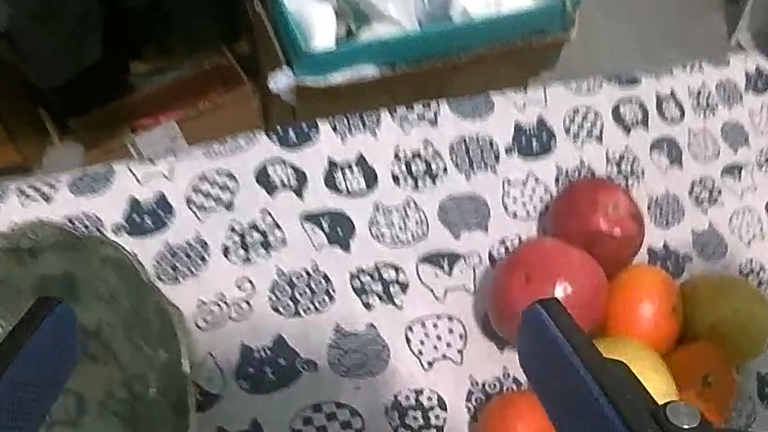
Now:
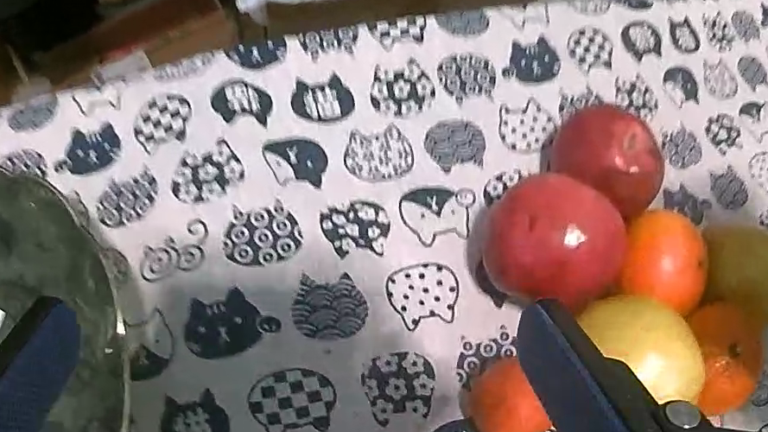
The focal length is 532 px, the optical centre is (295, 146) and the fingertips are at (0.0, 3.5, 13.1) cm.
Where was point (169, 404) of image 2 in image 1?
out of view
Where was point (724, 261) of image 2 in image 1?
[700, 305]
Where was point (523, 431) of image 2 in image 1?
out of view
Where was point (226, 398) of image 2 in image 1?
[271, 426]
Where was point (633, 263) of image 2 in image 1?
[615, 311]
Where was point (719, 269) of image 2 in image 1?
[695, 312]
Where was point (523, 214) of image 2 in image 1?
[521, 272]
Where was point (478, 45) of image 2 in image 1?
[484, 126]
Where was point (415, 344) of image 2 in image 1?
[430, 382]
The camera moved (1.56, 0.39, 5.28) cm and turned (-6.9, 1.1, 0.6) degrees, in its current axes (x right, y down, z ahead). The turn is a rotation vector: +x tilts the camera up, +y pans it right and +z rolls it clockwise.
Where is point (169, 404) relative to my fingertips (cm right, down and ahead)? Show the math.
Match in image 1: out of view, so can't triangulate
Estimated depth ≈ 23.4 cm
Right of the camera ≈ -6.2 cm
Down from the camera ≈ 12.7 cm
From the fingertips = (right, down, depth) − fingertips = (-6.2, 12.7, 23.4) − (0.0, 3.5, 13.1) = (-6.2, 9.2, 10.3) cm
Between the fingers? no
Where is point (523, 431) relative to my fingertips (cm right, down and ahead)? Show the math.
Match in image 1: out of view, so can't triangulate
Estimated depth ≈ 19.7 cm
Right of the camera ≈ 10.2 cm
Down from the camera ≈ 12.8 cm
From the fingertips = (right, down, depth) − fingertips = (10.2, 12.8, 19.7) − (0.0, 3.5, 13.1) = (10.2, 9.3, 6.6) cm
Between the fingers? no
